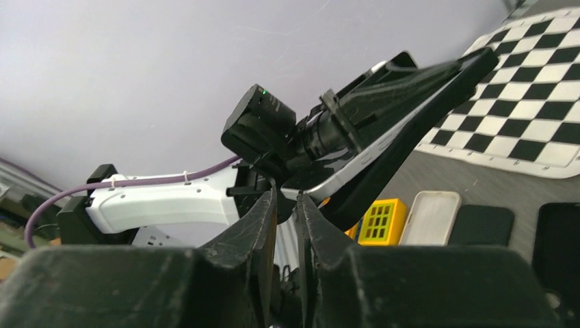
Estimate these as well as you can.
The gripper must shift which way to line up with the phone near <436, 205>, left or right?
right
